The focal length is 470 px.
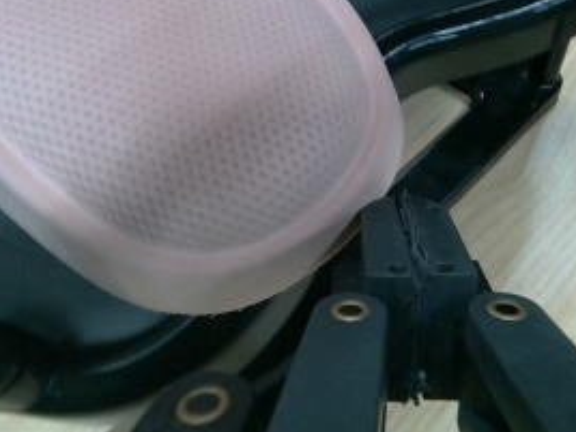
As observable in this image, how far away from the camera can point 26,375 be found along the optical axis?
10.9 centimetres

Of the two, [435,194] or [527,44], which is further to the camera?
[435,194]

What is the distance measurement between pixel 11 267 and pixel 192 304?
0.161 ft

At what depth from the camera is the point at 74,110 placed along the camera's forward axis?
94 millimetres

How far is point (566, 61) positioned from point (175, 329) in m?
0.270

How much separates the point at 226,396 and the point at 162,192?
47 mm

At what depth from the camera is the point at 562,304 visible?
0.194m

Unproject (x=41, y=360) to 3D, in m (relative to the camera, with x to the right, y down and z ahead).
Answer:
(-0.054, 0.032, 0.112)

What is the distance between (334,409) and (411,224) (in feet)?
0.170

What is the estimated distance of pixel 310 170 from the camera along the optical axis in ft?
0.338

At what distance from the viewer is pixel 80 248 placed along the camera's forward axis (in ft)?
0.301

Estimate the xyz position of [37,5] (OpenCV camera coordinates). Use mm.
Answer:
(-49, -41, 97)

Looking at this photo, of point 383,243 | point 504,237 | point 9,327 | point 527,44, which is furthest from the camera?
point 504,237

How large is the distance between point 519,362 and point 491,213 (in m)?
0.182

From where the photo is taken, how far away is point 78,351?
11.8 cm

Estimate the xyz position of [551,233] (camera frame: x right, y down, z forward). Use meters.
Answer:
(0.128, 0.009, 0.211)

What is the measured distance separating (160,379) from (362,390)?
74 mm

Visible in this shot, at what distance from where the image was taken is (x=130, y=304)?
0.111 m

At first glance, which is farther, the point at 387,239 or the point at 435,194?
the point at 435,194

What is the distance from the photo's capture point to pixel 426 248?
86 millimetres

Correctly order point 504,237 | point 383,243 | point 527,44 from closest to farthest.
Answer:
point 383,243, point 527,44, point 504,237

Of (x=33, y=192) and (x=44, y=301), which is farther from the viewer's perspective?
(x=44, y=301)

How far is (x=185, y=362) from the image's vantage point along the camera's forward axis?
11.7cm
